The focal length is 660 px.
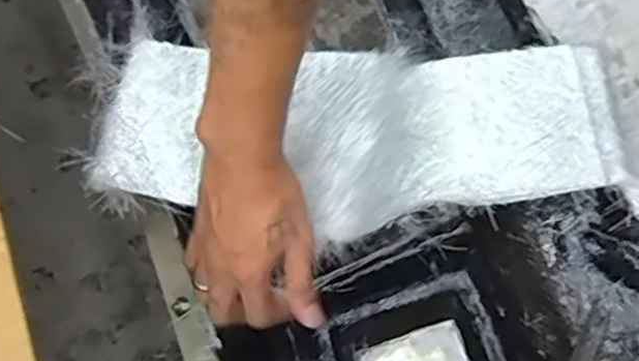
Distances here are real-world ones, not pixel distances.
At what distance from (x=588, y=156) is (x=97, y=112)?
16.69 inches

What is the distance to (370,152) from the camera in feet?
1.556

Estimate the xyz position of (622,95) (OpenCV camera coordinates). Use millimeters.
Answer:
(276, -77, 600)

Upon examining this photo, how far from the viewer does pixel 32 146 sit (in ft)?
3.017

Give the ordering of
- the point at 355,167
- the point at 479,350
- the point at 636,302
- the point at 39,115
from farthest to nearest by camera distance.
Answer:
1. the point at 39,115
2. the point at 636,302
3. the point at 479,350
4. the point at 355,167

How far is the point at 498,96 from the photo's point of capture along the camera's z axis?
59.8 cm

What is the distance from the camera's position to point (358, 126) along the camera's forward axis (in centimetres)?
48.6

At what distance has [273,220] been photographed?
0.433 m

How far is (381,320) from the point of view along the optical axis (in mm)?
582

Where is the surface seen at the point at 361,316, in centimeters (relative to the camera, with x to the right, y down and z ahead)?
(3.8, 12.3, 59.6)

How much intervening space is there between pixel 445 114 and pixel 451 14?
16.2 centimetres

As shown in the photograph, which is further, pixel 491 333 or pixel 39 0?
pixel 39 0

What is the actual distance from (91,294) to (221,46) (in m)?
0.622

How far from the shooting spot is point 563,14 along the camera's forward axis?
0.621 metres

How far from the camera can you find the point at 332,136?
49.8 centimetres

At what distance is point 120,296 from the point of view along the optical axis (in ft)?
2.921

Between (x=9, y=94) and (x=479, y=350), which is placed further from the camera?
(x=9, y=94)

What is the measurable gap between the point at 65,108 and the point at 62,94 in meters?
0.020

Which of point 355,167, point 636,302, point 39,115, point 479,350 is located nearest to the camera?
point 355,167

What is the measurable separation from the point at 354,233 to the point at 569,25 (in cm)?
30.6

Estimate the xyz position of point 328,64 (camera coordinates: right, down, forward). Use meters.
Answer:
(0.007, -0.089, 0.510)

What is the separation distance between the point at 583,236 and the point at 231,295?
361mm

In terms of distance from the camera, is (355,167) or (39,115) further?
(39,115)
